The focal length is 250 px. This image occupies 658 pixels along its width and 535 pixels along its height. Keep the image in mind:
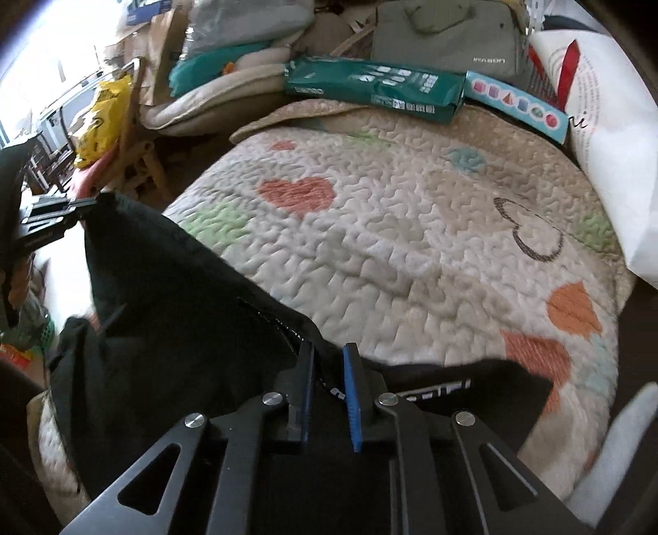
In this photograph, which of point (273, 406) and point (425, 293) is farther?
point (425, 293)

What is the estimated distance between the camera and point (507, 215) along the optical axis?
25.2cm

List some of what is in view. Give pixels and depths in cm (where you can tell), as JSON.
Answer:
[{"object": "quilted bedspread", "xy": [391, 247], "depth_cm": 22.4}, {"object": "white pillow", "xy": [609, 165]}, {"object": "pale blue box", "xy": [514, 107]}, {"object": "green package", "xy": [370, 89], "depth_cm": 30.8}]

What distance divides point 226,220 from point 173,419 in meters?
0.217

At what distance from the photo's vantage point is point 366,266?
22.7 cm

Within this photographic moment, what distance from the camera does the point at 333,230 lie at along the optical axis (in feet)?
0.791

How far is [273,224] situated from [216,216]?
0.079m

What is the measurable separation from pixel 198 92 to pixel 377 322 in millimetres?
577

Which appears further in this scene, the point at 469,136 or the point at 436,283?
the point at 469,136

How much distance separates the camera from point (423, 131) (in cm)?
32.7

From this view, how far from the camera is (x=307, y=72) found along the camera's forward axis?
1.162ft

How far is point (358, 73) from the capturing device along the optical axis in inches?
12.56

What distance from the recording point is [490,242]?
0.233 metres

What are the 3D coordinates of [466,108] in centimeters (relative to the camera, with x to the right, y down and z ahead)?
(23.2, -28.8, 29.2)

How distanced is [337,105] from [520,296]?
1.313ft

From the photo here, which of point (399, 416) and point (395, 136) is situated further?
point (395, 136)

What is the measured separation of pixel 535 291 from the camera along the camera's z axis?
197 mm

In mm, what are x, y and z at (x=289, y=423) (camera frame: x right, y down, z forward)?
(-11, 43, 69)
